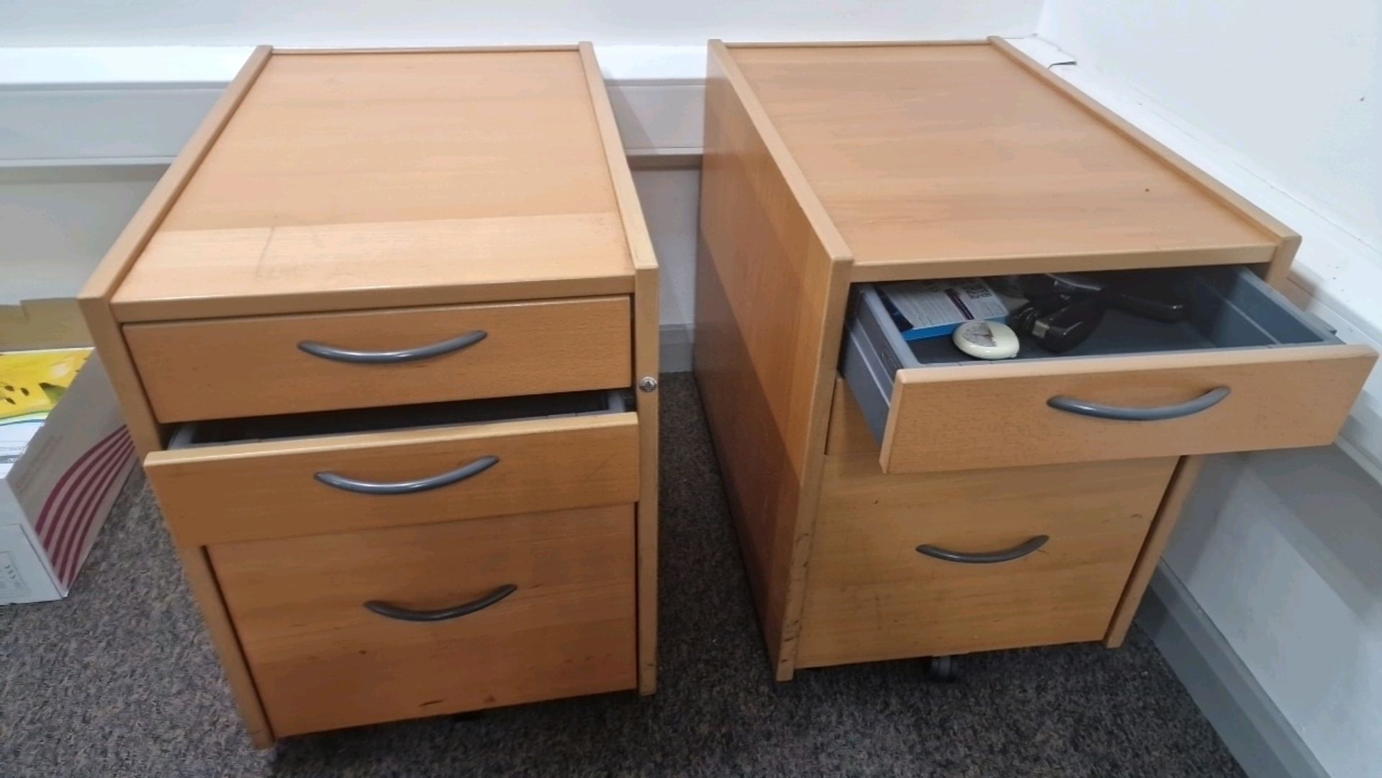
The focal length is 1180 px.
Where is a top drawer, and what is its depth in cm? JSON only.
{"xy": [1110, 384], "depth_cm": 97.5}
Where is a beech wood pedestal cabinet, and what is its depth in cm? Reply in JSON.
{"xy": [401, 382], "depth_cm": 102.9}
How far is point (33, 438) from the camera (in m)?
1.440
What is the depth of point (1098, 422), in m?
0.994
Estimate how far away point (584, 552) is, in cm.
115.2
